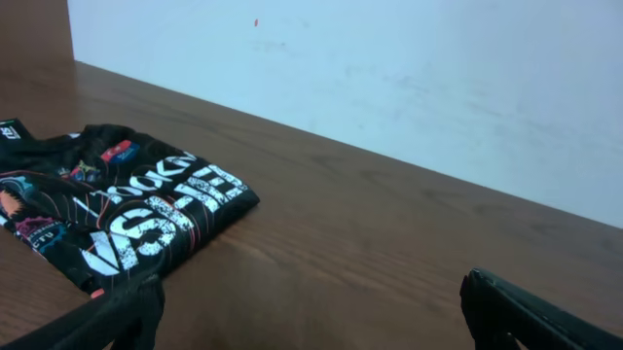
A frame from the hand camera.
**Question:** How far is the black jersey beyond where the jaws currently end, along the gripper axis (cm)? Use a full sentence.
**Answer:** To be level with the black jersey, the gripper must still advance 16.9 cm.

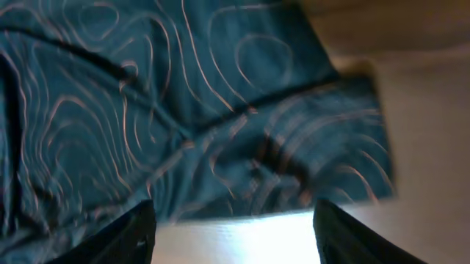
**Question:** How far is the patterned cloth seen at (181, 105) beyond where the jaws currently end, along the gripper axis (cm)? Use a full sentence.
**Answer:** To be level with the patterned cloth, the gripper must still advance 12.7 cm.

